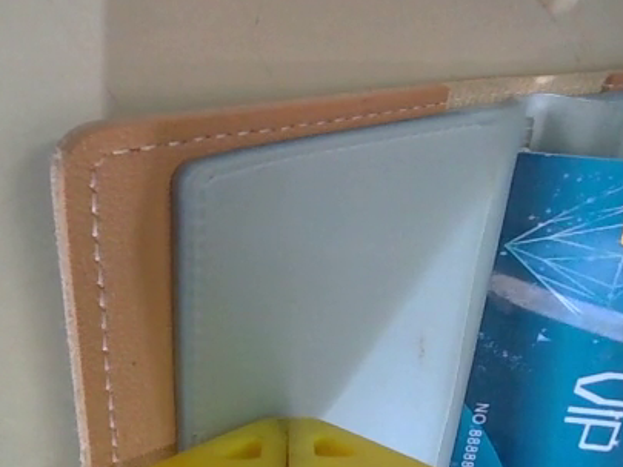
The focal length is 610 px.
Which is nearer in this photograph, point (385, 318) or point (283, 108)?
point (283, 108)

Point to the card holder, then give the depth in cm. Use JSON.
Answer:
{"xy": [116, 318], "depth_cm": 6.9}

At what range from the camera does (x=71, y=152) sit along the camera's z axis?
0.195ft

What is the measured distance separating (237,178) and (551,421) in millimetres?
89

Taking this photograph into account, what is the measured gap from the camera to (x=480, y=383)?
4.76 inches

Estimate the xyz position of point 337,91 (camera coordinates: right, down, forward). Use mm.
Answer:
(3, -19, 82)

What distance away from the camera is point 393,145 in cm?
8.3

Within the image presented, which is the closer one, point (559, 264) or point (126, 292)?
point (126, 292)

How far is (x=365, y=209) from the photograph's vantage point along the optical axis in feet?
0.277

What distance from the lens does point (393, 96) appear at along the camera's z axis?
84mm

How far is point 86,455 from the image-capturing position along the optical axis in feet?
0.248

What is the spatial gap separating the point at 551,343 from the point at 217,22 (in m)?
0.086

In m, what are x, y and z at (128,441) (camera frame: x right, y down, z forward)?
(-0.024, 0.027, 0.077)

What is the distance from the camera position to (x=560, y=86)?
0.347ft

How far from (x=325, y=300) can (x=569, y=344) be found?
56 mm

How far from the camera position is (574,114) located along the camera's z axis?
0.107 m

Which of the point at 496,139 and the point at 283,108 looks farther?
the point at 496,139

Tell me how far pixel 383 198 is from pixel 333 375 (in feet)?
0.095
